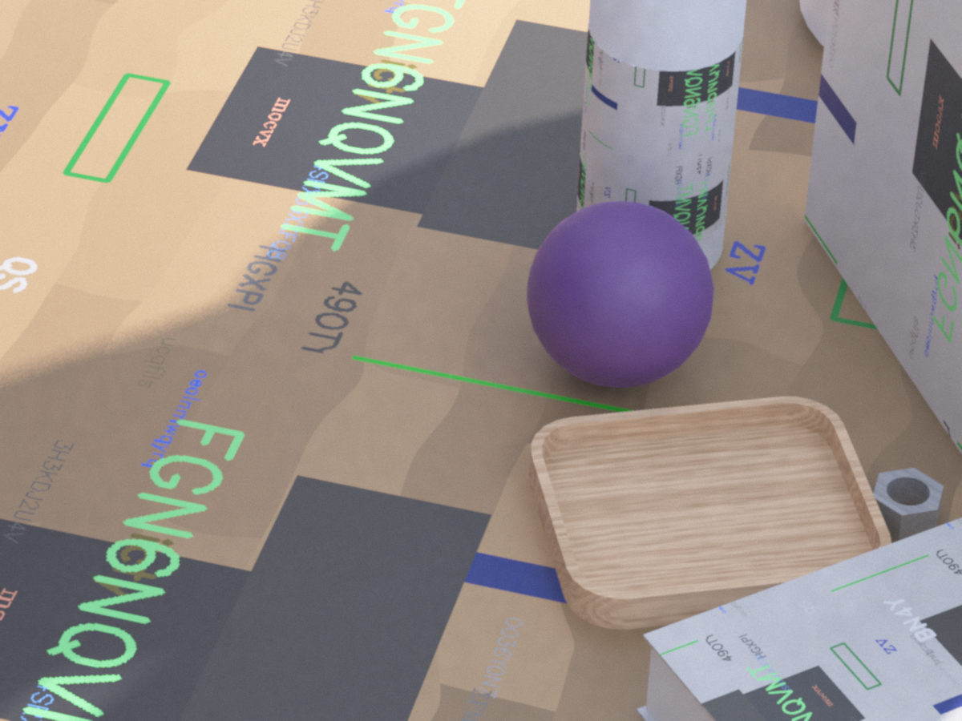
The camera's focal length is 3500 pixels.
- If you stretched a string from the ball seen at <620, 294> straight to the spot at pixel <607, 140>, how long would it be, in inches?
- 2.8 inches
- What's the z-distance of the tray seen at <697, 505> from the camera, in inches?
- 40.4 inches
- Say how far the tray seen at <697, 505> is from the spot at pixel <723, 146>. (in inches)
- 5.0 inches
